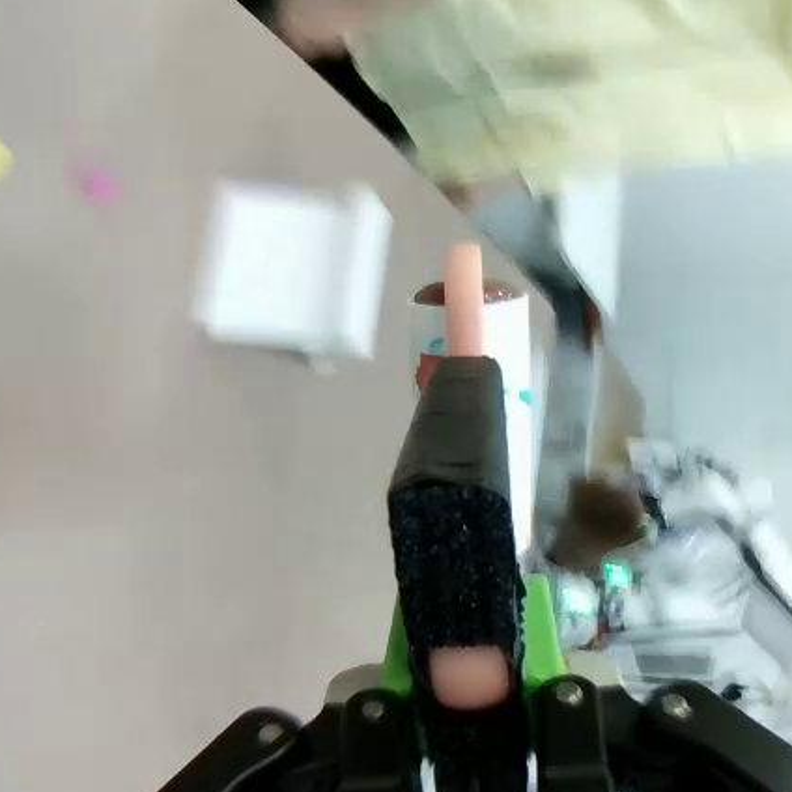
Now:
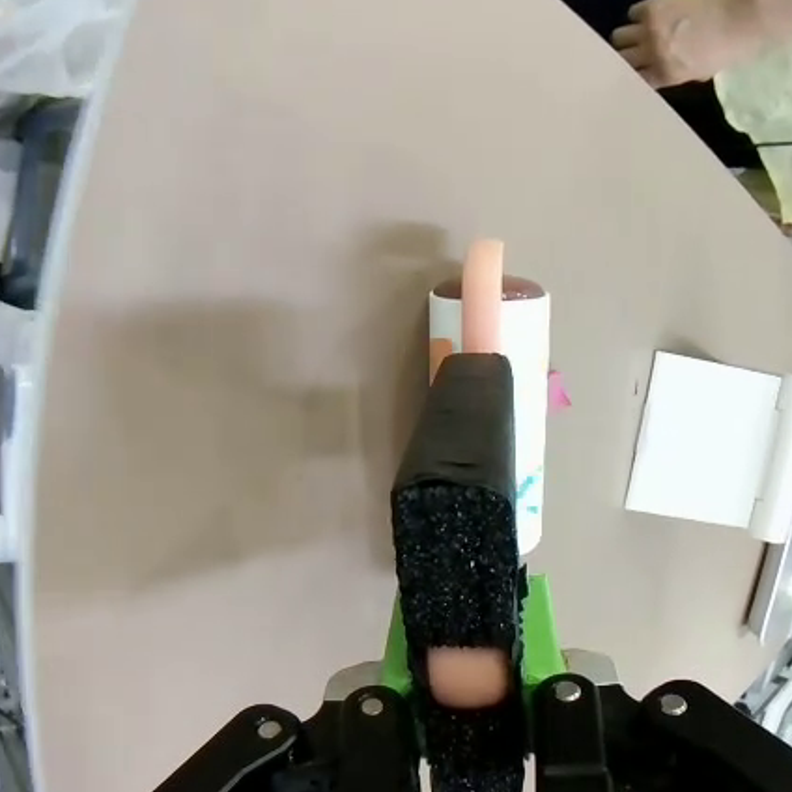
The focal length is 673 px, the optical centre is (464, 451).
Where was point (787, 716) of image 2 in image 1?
hidden
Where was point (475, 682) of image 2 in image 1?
moved
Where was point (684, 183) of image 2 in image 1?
[251, 60]
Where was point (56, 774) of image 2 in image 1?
out of view
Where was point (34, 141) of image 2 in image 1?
out of view
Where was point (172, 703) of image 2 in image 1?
out of view
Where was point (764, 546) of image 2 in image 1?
hidden
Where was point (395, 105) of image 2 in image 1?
out of view
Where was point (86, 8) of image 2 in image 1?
out of view
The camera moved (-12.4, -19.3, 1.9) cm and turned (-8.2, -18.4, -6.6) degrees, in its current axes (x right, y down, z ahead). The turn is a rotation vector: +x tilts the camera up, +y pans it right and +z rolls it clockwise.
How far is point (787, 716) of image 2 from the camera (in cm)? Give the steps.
Match in image 1: hidden, so can't triangulate
Estimated depth ~ 245.4 cm
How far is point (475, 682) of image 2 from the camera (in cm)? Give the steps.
Match in image 1: it moved, so can't triangulate
Estimated depth ~ 11.0 cm
